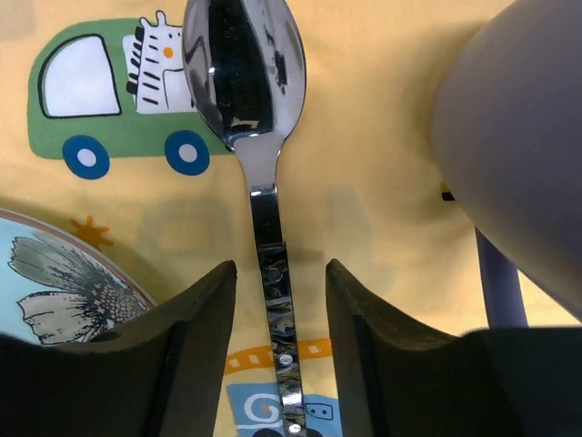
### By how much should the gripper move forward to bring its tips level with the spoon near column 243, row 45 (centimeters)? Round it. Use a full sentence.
Projected onto the approach axis, the distance from the fingertips to the spoon near column 243, row 45 comes to 4cm.

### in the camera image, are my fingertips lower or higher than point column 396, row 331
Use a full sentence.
The fingertips are higher in the camera image.

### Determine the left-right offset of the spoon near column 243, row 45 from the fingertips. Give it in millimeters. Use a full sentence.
With respect to the gripper tips, the lateral displacement of the spoon near column 243, row 45 is 11mm left.

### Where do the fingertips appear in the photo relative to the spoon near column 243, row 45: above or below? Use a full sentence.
The fingertips appear below the spoon near column 243, row 45 in the photo.

